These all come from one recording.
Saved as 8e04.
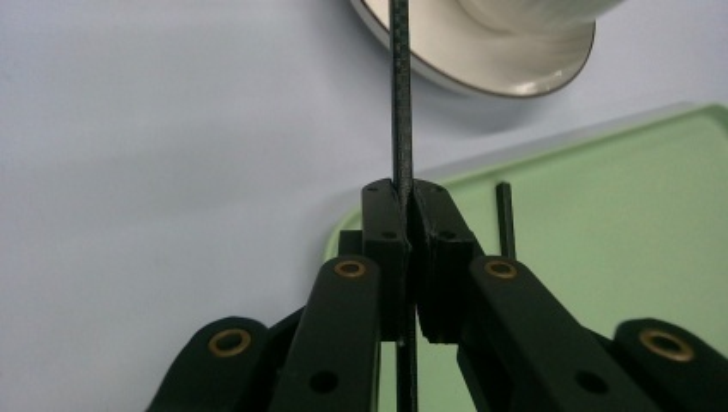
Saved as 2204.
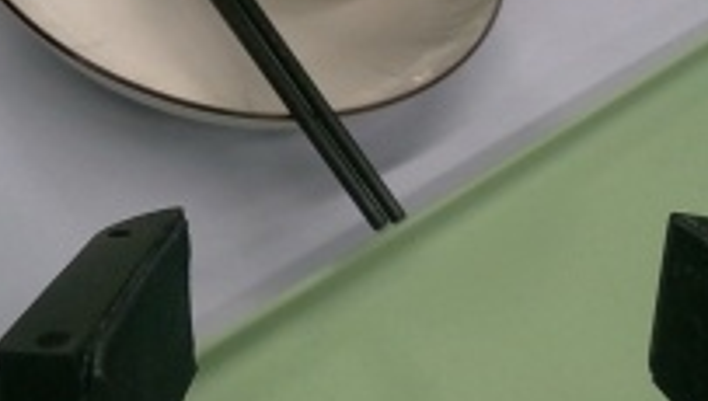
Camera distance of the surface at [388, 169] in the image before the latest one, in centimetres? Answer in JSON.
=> {"result_cm": 19.4}
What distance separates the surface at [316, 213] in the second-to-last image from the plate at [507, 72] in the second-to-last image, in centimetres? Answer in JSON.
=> {"result_cm": 14.8}
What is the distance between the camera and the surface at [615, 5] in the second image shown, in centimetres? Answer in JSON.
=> {"result_cm": 32.0}
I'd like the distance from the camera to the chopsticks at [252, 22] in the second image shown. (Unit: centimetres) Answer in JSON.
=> {"result_cm": 21.3}
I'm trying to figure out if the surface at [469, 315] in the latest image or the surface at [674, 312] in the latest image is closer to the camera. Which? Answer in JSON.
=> {"result": "surface at [674, 312] in the latest image"}
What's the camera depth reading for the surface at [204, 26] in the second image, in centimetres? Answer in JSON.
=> {"result_cm": 24.5}
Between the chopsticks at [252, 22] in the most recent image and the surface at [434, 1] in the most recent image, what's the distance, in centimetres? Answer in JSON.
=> {"result_cm": 7.8}
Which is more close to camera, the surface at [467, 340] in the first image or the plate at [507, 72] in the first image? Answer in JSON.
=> {"result": "surface at [467, 340] in the first image"}
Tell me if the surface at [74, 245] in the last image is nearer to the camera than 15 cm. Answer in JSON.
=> {"result": false}
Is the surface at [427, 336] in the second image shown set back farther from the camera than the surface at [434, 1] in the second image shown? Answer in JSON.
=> {"result": false}
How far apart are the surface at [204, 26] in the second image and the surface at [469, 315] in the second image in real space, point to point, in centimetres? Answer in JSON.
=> {"result_cm": 12.4}
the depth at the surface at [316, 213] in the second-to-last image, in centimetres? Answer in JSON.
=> {"result_cm": 17.5}
